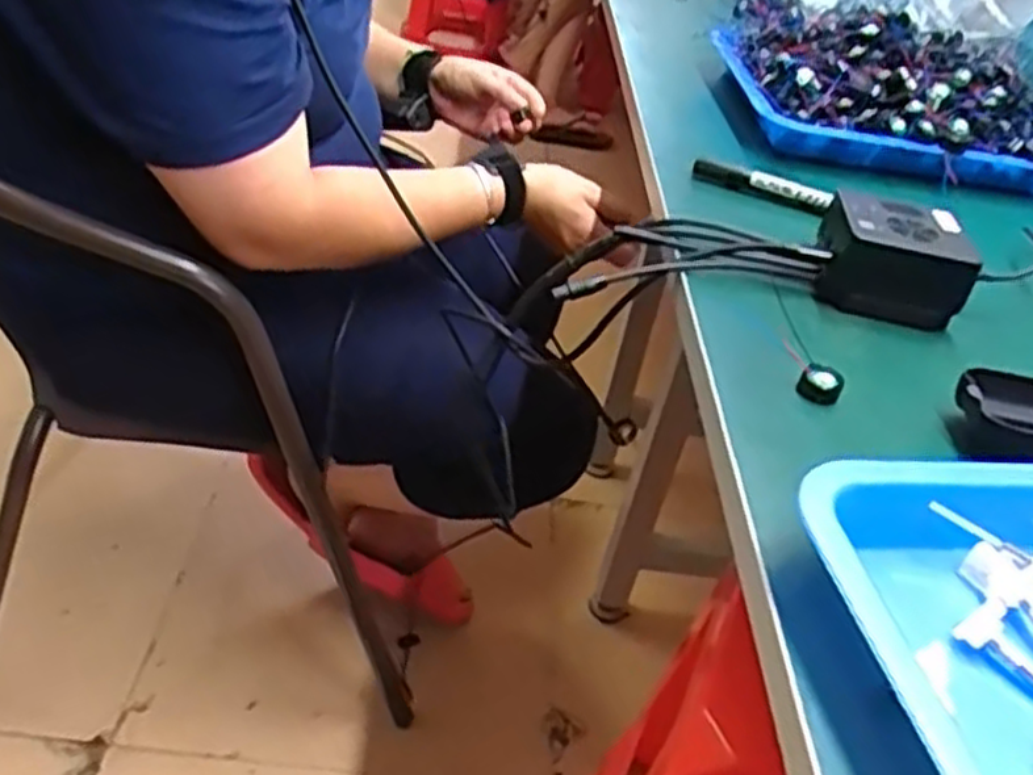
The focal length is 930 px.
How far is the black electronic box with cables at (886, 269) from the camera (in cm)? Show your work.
Endpoints: (818, 238), (980, 271)
Physical size ≈ 9.9 cm
Size in pixels = √((980 − 818)² + (271 − 238)²) = 165 px
Distance from the camera = focal length × physical size / size in pixels = 930 × 9.9 / 165 = 55.8 cm
